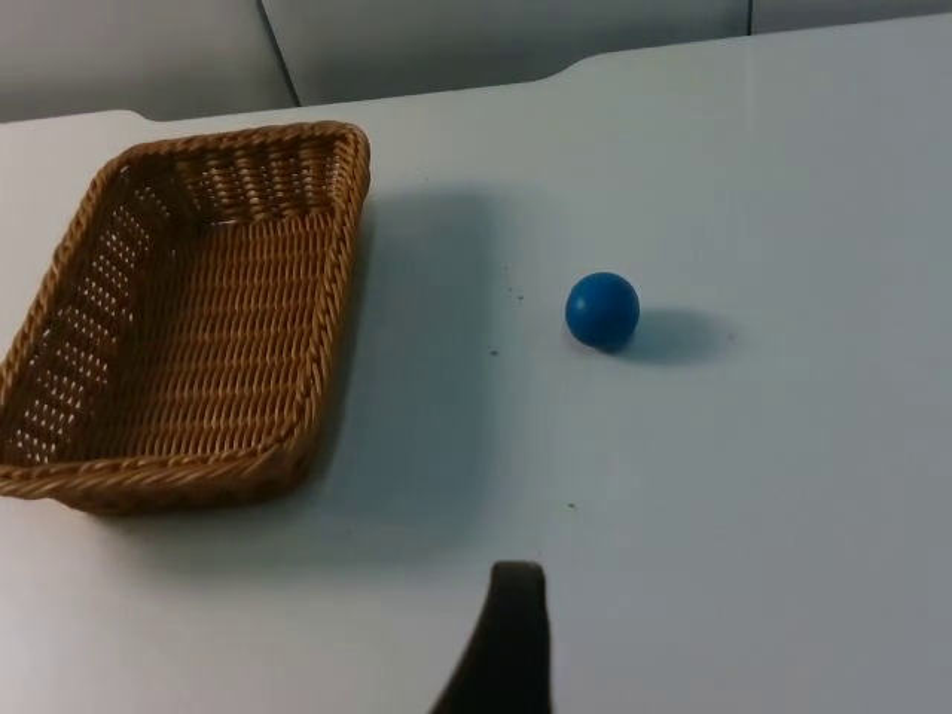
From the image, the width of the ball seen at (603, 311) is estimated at 4.2 cm.
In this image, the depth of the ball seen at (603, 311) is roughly 51.0 cm.
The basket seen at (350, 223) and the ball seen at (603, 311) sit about 17.4 cm from each other.
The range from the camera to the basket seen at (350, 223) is 57.2 cm.
